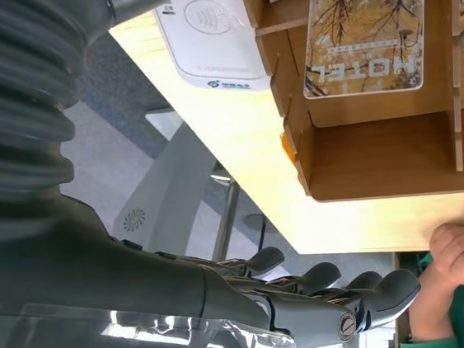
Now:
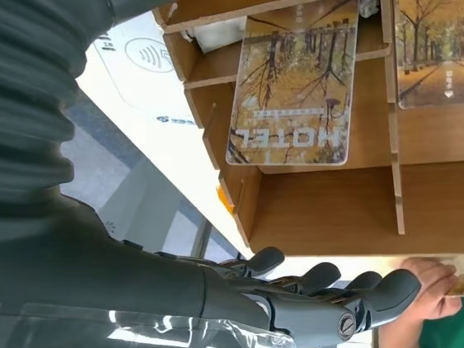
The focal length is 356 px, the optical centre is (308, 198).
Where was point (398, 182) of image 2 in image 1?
[458, 117]
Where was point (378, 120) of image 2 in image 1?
[432, 65]
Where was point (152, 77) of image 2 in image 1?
[207, 39]
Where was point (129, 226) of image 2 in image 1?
[160, 208]
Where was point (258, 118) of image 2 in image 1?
[332, 54]
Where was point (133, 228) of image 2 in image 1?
[163, 210]
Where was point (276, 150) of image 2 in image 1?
[353, 81]
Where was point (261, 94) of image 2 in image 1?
[334, 32]
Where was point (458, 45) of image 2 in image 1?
out of view
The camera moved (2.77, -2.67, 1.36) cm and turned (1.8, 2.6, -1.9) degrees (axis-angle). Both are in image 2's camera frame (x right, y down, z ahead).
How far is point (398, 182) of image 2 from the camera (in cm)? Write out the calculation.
In image 1: (458, 117)
Lens distortion: small
With the camera's turn undone = (458, 117) rotated by (-1.8, -2.6, 1.9) degrees = (441, 135)
Parallax in y = 135 - 182 = -47 px
Pixels from centre = 135 - 198 = -63 px
Depth = (focal length * move down - pixels from centre * move ahead) / parallax = (356 * (-2.67) - (-63) * 1.36) / (-47) = (-950.52 - (-85.68)) / (-47) = -864.84 / (-47) = 18.4 cm
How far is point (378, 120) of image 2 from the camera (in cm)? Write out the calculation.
In image 1: (432, 65)
Lens distortion: small
With the camera's turn undone = (432, 65) rotated by (-1.8, -2.6, 1.9) degrees = (417, 83)
Parallax in x = 417 - 378 = 39 px
Pixels from centre = 417 - 308 = 109 px
Depth = (focal length * move right - pixels from centre * move ahead) / parallax = (356 * 2.77 - 109 * 1.36) / 39 = (986.12 - 148.24) / 39 = 837.88 / 39 = 21.5 cm
